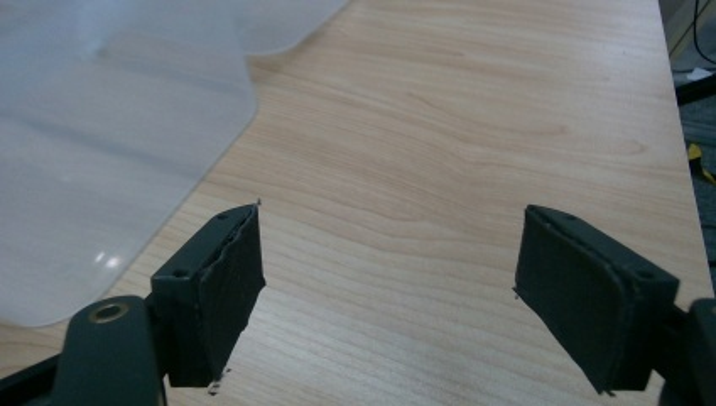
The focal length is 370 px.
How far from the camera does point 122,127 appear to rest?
0.234 metres

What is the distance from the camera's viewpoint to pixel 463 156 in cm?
20.8

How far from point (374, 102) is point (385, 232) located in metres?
0.100

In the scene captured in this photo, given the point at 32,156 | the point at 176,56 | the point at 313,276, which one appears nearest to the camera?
the point at 313,276

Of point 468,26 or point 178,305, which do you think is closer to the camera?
point 178,305

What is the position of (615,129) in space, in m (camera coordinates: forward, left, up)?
(0.218, -0.154, 0.044)

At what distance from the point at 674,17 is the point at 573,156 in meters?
1.172

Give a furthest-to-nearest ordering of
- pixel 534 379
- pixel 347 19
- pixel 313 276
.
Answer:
pixel 347 19
pixel 313 276
pixel 534 379

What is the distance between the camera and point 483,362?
0.466 ft

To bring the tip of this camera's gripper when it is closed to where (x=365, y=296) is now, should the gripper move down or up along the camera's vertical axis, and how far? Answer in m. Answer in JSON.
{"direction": "down", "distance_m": 0.034}

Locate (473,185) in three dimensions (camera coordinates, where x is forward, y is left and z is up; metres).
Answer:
(0.196, -0.062, 0.009)

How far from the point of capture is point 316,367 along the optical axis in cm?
14.3

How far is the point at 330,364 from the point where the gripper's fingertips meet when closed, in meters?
0.068

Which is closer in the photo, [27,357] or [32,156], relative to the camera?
[27,357]

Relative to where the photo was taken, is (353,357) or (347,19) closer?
(353,357)

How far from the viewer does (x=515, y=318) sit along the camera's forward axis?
15.2 cm

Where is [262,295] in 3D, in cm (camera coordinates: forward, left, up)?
(16.2, 4.2, -4.1)

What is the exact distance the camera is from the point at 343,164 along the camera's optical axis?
0.682ft

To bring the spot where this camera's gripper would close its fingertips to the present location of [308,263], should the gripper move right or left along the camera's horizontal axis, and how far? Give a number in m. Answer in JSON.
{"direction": "left", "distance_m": 0.032}

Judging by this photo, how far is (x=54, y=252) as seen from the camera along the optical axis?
0.587 feet

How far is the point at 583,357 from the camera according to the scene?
0.246ft

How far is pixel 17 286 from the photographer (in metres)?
0.169

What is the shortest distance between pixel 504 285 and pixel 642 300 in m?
0.101

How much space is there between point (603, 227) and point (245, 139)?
0.200m

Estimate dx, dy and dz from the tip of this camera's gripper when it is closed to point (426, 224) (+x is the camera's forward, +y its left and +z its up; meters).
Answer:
(0.070, -0.025, -0.004)

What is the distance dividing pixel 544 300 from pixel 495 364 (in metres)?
0.068

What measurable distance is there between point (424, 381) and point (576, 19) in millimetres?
308
